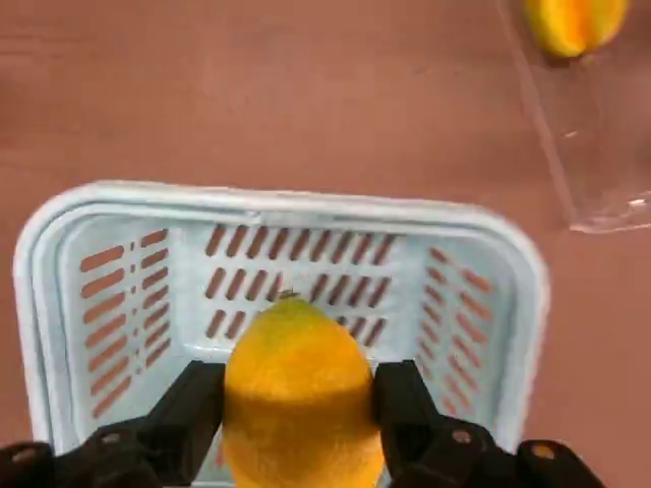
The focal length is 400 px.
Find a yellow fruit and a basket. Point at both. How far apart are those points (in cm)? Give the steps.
Yellow fruit: pixel (571, 27), depth ≈ 32.5 cm
Basket: pixel (143, 279), depth ≈ 34.6 cm
Difference in the image plane ≈ 42.2 cm
Depth difference = 34.6 − 32.5 = 2.1 cm
Distance = √(difference in the image plane² + depth difference²) = √(42.2² + 2.1²) = 42.3 cm
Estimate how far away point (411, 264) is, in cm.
41.5
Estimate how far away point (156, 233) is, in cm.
36.2
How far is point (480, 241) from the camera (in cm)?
24.1
